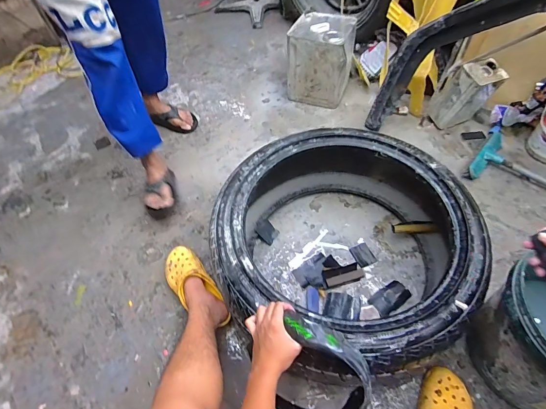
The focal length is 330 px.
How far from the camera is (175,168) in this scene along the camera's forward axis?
1283 mm

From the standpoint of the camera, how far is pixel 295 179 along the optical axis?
1226 millimetres

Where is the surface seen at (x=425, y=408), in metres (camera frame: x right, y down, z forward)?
(0.335, 0.448, 0.722)

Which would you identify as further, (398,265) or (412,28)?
(412,28)

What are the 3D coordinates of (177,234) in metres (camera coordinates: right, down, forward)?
(-0.317, 0.098, 1.100)

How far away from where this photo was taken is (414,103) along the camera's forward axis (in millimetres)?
1349

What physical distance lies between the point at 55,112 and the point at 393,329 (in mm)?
1689

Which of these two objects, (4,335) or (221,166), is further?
(221,166)

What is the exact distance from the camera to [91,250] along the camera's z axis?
1080 mm

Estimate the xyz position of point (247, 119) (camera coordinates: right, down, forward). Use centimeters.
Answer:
(-11.2, -37.1, 143.0)

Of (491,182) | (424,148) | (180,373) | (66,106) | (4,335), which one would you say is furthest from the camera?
(66,106)

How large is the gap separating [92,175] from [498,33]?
1.630 metres

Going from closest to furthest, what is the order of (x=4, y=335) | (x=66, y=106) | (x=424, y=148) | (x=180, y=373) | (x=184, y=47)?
(x=180, y=373) → (x=4, y=335) → (x=424, y=148) → (x=66, y=106) → (x=184, y=47)

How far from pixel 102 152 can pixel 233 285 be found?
98.0 cm

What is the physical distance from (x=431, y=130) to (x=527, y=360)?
0.949 meters

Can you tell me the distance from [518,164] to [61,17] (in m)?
1.492

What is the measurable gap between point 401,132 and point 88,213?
1.224m

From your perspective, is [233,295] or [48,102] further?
[48,102]

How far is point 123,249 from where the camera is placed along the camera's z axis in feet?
3.548

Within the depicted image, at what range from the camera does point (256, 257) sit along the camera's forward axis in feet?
3.349

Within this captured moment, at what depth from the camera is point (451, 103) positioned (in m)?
1.241

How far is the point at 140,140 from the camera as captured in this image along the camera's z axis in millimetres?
1048

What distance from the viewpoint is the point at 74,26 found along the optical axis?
0.836 meters
